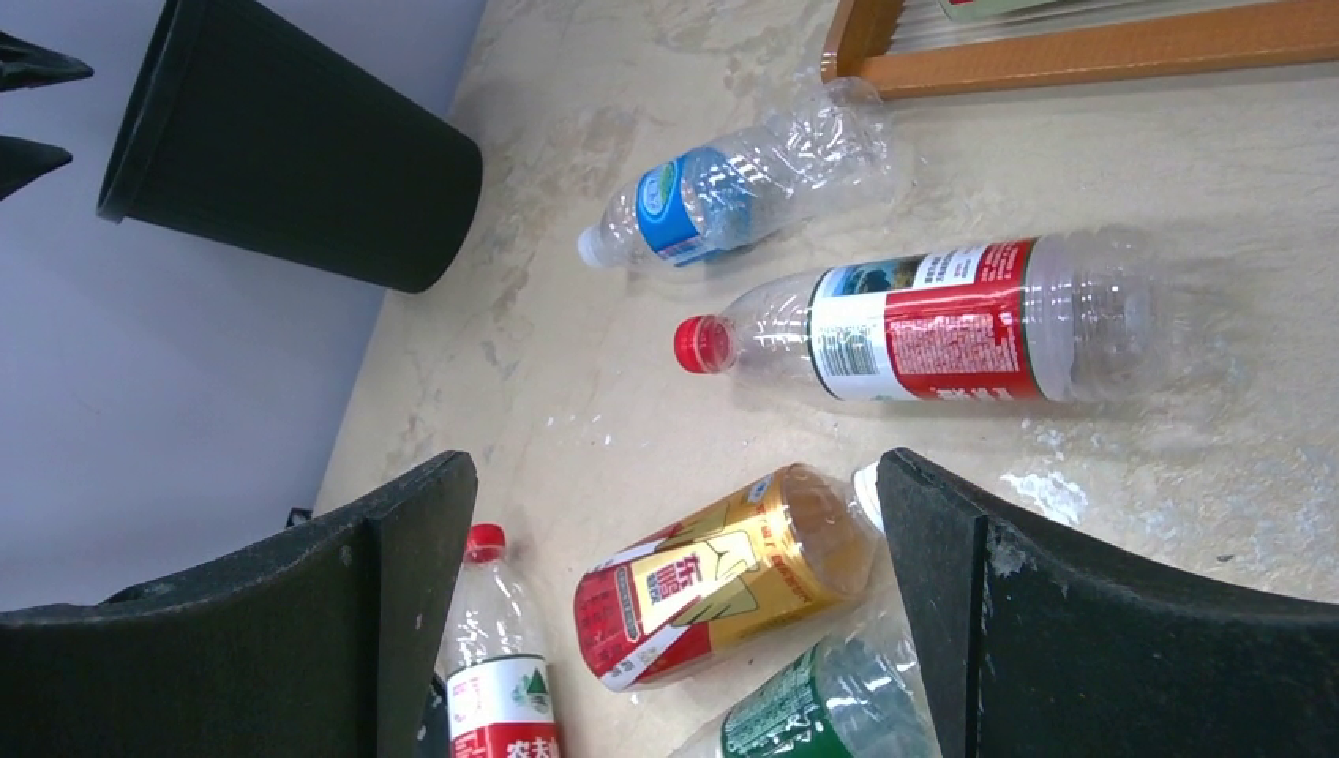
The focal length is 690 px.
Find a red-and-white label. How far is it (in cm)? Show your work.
Pixel: (499, 701)
Edges: (449, 714), (552, 705)
Size in the image = √((552 − 449)² + (714 − 705)²) = 103 px
True size ≈ 6.1 cm
Depth = focal length × true size ÷ size in the image = 690 × 6.1 ÷ 103 = 40.9 cm
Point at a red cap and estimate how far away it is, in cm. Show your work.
Pixel: (705, 335)
Edges: (702, 316), (702, 373)
Size in the image = 373 − 316 = 57 px
True size ≈ 3.1 cm
Depth = focal length × true size ÷ size in the image = 690 × 3.1 ÷ 57 = 37.5 cm
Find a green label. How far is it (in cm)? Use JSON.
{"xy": [779, 722], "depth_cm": 26.2}
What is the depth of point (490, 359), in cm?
60.6
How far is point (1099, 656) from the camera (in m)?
0.071
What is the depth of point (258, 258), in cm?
74.9
